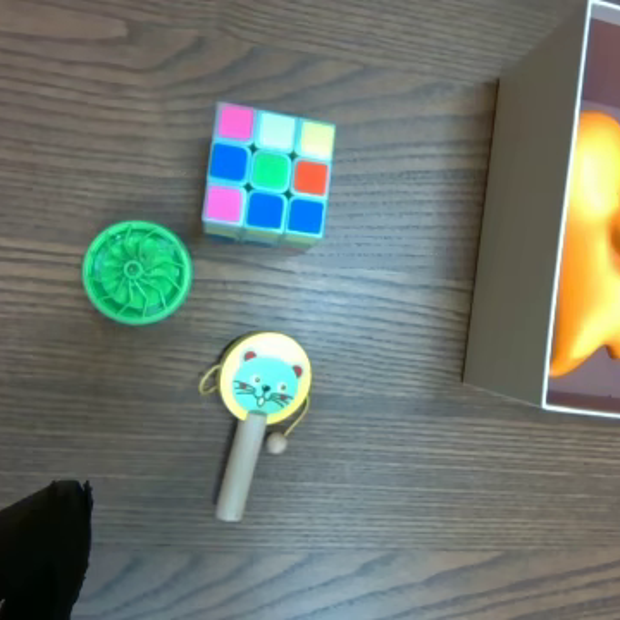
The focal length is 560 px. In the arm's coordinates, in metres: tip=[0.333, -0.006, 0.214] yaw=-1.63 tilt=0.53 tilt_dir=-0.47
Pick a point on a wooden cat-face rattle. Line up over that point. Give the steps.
Wooden cat-face rattle: at (266, 378)
Where the gripper would land: (273, 383)
Offset right in the image: about -0.004 m
Offset up in the image: about 0.003 m
Image right, in the arm's axes = (cos(yaw), sin(yaw)) = (cos(-1.63), sin(-1.63)) = (-0.059, -0.998)
Image up, in the arm's axes = (-sin(yaw), cos(yaw)) = (0.998, -0.059)
Move = offset right * image right + offset up * image up = -0.004 * (-0.059, -0.998) + 0.003 * (0.998, -0.059) = (0.003, 0.004) m
Target = tip + move = (0.333, -0.006) + (0.003, 0.004) = (0.336, -0.002) m
Length of the move = sqrt(0.003^2 + 0.004^2) = 0.005 m
Already lined up (within 0.02 m)? 0.005 < 0.02, so yes
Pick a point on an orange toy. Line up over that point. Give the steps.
Orange toy: at (601, 303)
Where the gripper would land: (273, 383)
Offset right in the image: about 0.165 m
Offset up in the image: about 0.044 m
Image right, in the arm's axes = (cos(yaw), sin(yaw)) = (cos(-1.63), sin(-1.63)) = (-0.059, -0.998)
Image up, in the arm's axes = (-sin(yaw), cos(yaw)) = (0.998, -0.059)
Move = offset right * image right + offset up * image up = 0.165 * (-0.059, -0.998) + 0.044 * (0.998, -0.059) = (0.034, -0.167) m
Target = tip + move = (0.333, -0.006) + (0.034, -0.167) = (0.367, -0.173) m
Length of the move = sqrt(0.034^2 + (-0.167)^2) = 0.170 m
Already lined up (within 0.02 m)? 0.170 >= 0.02, so no
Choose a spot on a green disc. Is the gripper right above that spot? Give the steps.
Green disc: at (135, 257)
Where the gripper would land: (273, 383)
Offset right in the image: about -0.070 m
Offset up in the image: about 0.064 m
Image right, in the arm's axes = (cos(yaw), sin(yaw)) = (cos(-1.63), sin(-1.63)) = (-0.059, -0.998)
Image up, in the arm's axes = (-sin(yaw), cos(yaw)) = (0.998, -0.059)
Move = offset right * image right + offset up * image up = -0.070 * (-0.059, -0.998) + 0.064 * (0.998, -0.059) = (0.068, 0.066) m
Target = tip + move = (0.333, -0.006) + (0.068, 0.066) = (0.401, 0.060) m
Length of the move = sqrt(0.068^2 + 0.066^2) = 0.095 m
Lined up (within 0.02 m)? 0.095 >= 0.02, so no
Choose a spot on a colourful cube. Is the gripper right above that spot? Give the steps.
Colourful cube: at (269, 171)
Where the gripper would land: (273, 383)
Offset right in the image: about -0.007 m
Offset up in the image: about 0.102 m
Image right, in the arm's axes = (cos(yaw), sin(yaw)) = (cos(-1.63), sin(-1.63)) = (-0.059, -0.998)
Image up, in the arm's axes = (-sin(yaw), cos(yaw)) = (0.998, -0.059)
Move = offset right * image right + offset up * image up = -0.007 * (-0.059, -0.998) + 0.102 * (0.998, -0.059) = (0.102, 0.001) m
Target = tip + move = (0.333, -0.006) + (0.102, 0.001) = (0.435, -0.005) m
Length of the move = sqrt(0.102^2 + 0.001^2) = 0.102 m
Lined up (within 0.02 m)? 0.102 >= 0.02, so no
